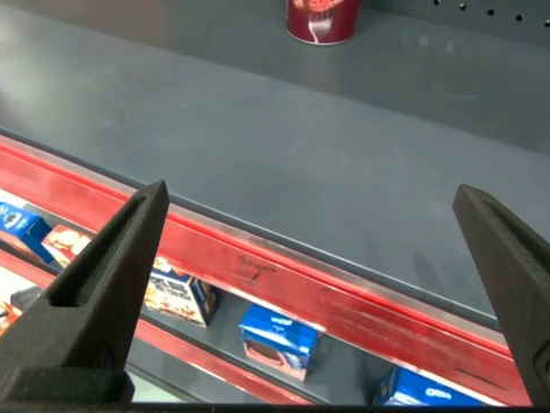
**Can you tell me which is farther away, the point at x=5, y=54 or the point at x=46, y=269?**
point at x=46, y=269

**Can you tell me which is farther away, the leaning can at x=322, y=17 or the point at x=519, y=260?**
leaning can at x=322, y=17

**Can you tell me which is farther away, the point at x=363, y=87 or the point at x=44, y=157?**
point at x=363, y=87

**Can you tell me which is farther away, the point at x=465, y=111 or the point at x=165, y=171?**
point at x=465, y=111

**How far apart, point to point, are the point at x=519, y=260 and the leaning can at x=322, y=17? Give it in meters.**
0.31

